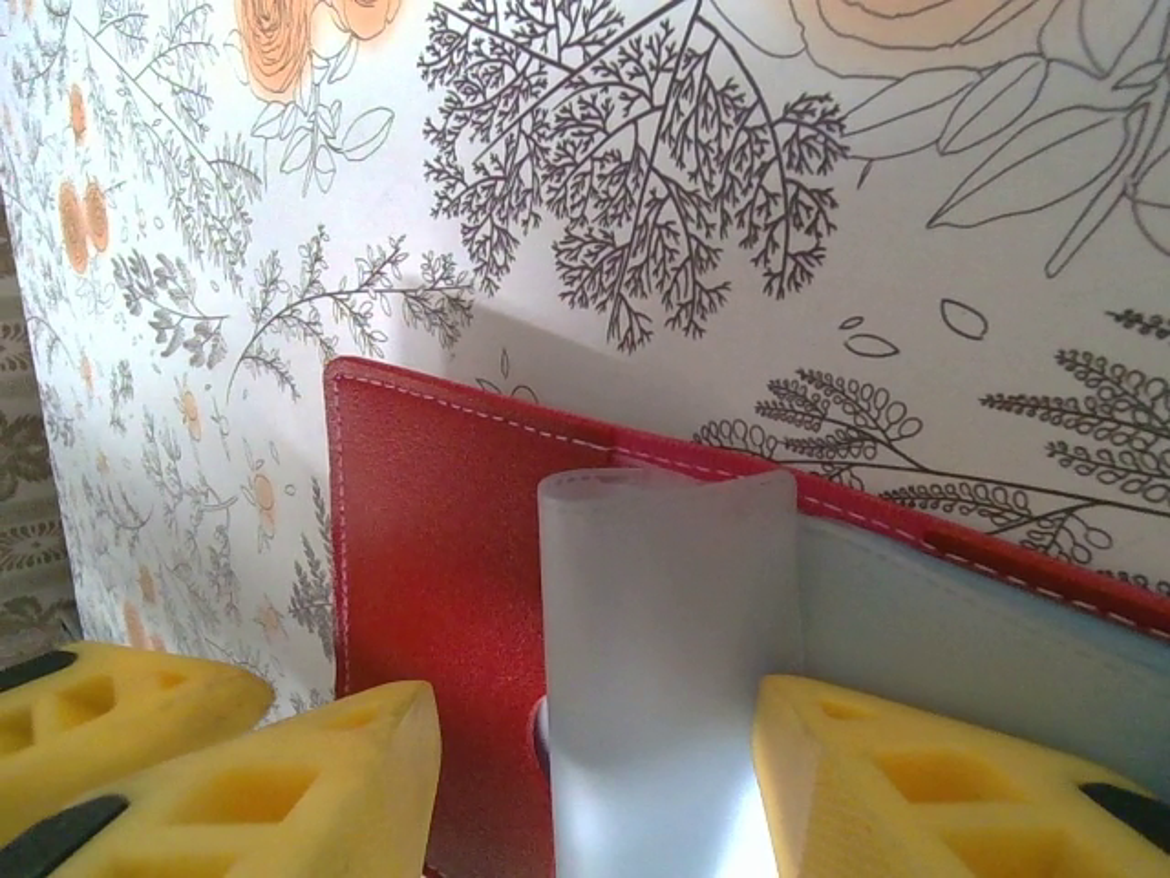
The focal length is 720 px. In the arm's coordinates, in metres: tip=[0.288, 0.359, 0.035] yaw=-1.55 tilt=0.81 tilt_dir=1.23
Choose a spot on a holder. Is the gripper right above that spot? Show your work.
Holder: at (439, 549)
Going straight down, the gripper lands at: (599, 710)
Gap right in the image ≈ -0.044 m
Gap up in the image ≈ 0.011 m
Image right, in the arm's axes = (cos(yaw), sin(yaw)) = (cos(-1.55), sin(-1.55)) = (0.021, -1.000)
Image up, in the arm's axes = (-sin(yaw), cos(yaw)) = (1.000, 0.021)
Move = gap right * image right + gap up * image up = -0.044 * (0.021, -1.000) + 0.011 * (1.000, 0.021) = (0.010, 0.044) m
Target = tip + move = (0.288, 0.359) + (0.010, 0.044) = (0.298, 0.403) m
Distance to move = sqrt(0.010^2 + 0.044^2) = 0.045 m
Lined up (within 0.02 m)? 0.045 >= 0.02, so no
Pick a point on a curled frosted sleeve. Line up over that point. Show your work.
Curled frosted sleeve: at (668, 641)
Going straight down, the gripper lands at: (599, 710)
Gap right in the image ≈ 0.009 m
Gap up in the image ≈ 0.012 m
Image right, in the arm's axes = (cos(yaw), sin(yaw)) = (cos(-1.55), sin(-1.55)) = (0.021, -1.000)
Image up, in the arm's axes = (-sin(yaw), cos(yaw)) = (1.000, 0.021)
Move = gap right * image right + gap up * image up = 0.009 * (0.021, -1.000) + 0.012 * (1.000, 0.021) = (0.012, -0.009) m
Target = tip + move = (0.288, 0.359) + (0.012, -0.009) = (0.300, 0.350) m
Distance to move = sqrt(0.012^2 + (-0.009)^2) = 0.015 m
Lined up already (within 0.02 m)? 0.015 < 0.02, so yes
